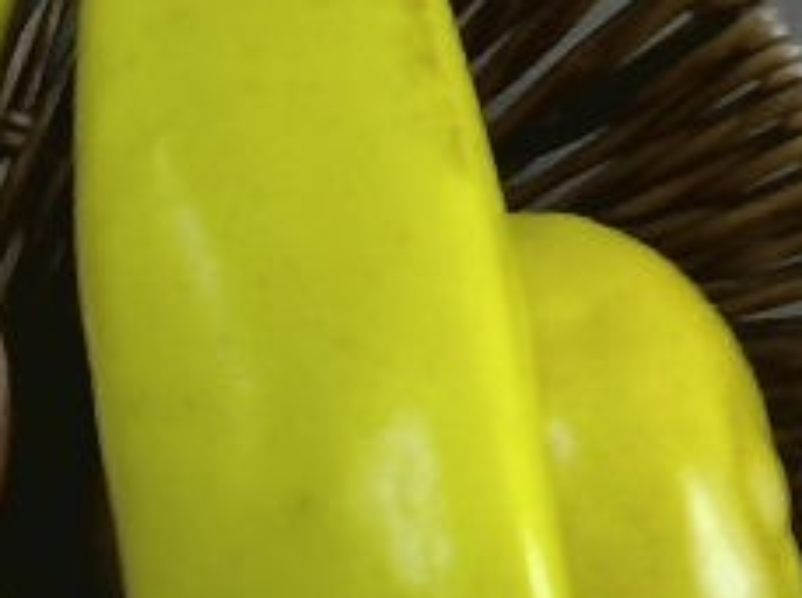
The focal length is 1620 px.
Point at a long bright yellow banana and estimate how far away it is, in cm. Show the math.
Location: (309, 337)
Opposite edges: (98, 409), (526, 334)
Span in the image = sqrt((526 - 98)^2 + (409 - 334)^2) = 435 px
Real span ≈ 3.7 cm
Distance from the camera = focal length * real span / span in the image = 1620 * 3.7 / 435 = 13.8 cm
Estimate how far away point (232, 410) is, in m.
0.13
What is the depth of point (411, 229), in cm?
13.2
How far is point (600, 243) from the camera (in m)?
0.20
